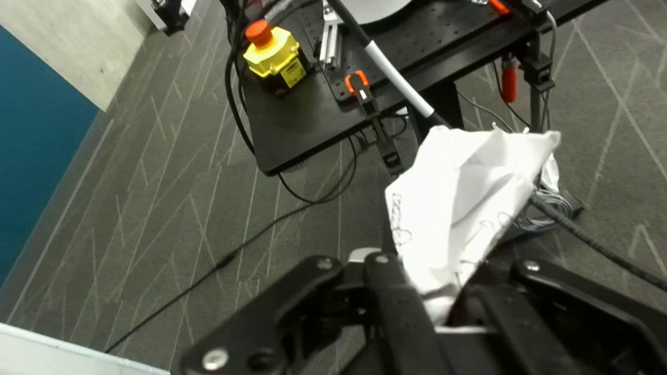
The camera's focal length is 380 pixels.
The distance separating the spot at (66, 137) and the crumpled white paper wad at (464, 198) is roughly 8.7 ft.
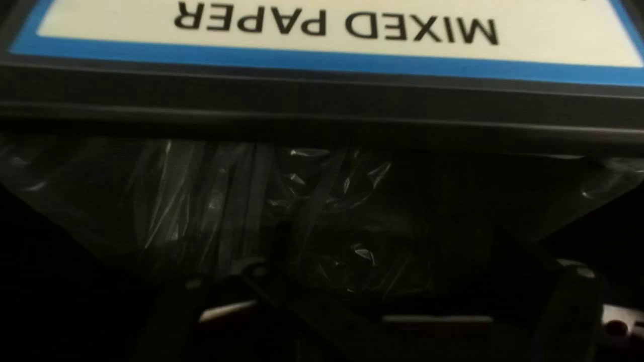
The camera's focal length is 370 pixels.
The distance separating the spot at (540, 76) and the spot at (267, 202) is roughly 1.4 ft.
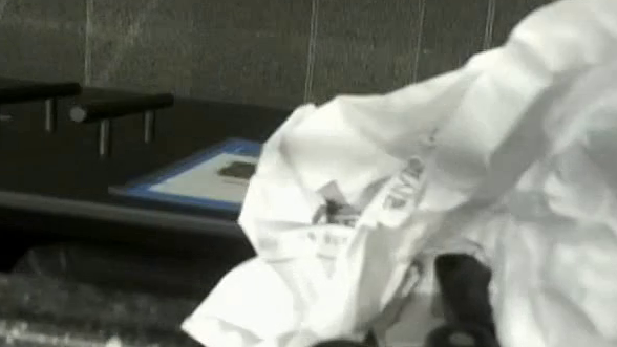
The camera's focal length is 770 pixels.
The distance separating the spot at (79, 53) and the spot at (15, 1) is roughly 0.4 ft.
